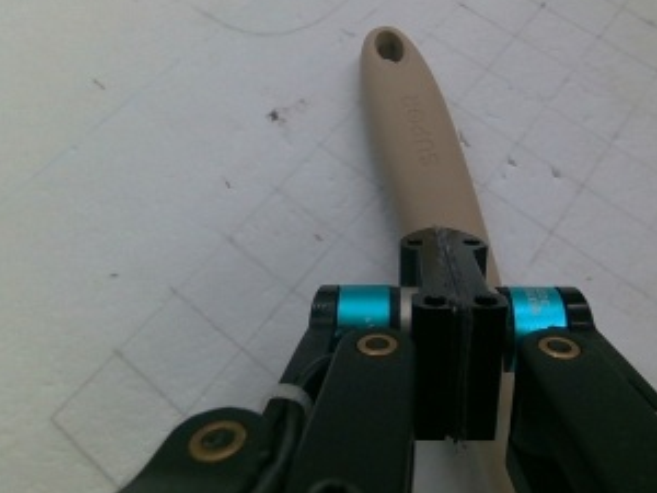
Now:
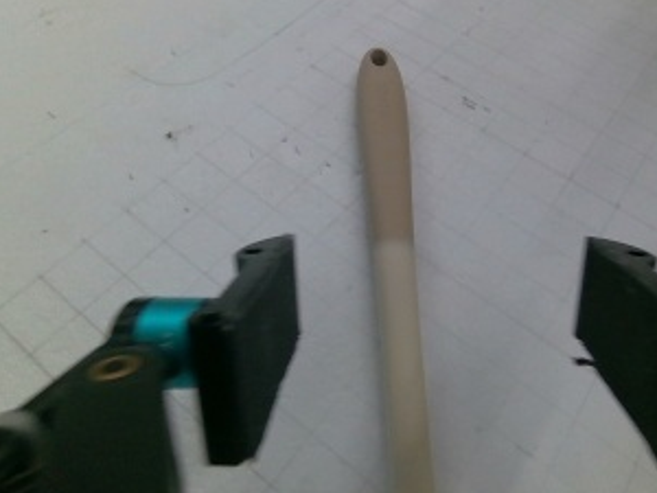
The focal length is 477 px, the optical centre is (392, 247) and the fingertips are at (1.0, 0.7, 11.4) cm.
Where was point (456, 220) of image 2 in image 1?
out of view
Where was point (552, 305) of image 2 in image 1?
out of view
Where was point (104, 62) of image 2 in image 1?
out of view
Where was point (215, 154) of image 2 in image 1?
[346, 145]
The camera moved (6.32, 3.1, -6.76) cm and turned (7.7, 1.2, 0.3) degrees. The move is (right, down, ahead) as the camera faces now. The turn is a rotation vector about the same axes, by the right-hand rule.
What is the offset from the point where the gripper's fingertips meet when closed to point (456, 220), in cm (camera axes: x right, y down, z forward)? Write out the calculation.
Same point in image 1: out of view, so can't triangulate
Estimated depth ~ 20.8 cm
Right of the camera = (x - centre x) * depth / focal length = (456 - 392) * 20.8 / 477 = 2.8 cm
Down from the camera = (y - centre y) * depth / focal length = (220 - 247) * 20.8 / 477 = -1.2 cm
Offset = (right, down, depth) - fingertips = (2.8, -1.2, 20.8) - (1.0, 0.7, 11.4) = (1.8, -1.9, 9.4) cm
Would the fingertips close on that exact spot? no
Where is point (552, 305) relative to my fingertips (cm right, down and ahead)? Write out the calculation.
Same point in image 1: out of view, so can't triangulate
Estimated depth ~ 19.1 cm
Right of the camera = (x - centre x) * depth / focal length = (552 - 392) * 19.1 / 477 = 6.4 cm
Down from the camera = (y - centre y) * depth / focal length = (305 - 247) * 19.1 / 477 = 2.3 cm
Offset = (right, down, depth) - fingertips = (6.4, 2.3, 19.1) - (1.0, 0.7, 11.4) = (5.4, 1.6, 7.7) cm
Would the fingertips close on that exact spot? no
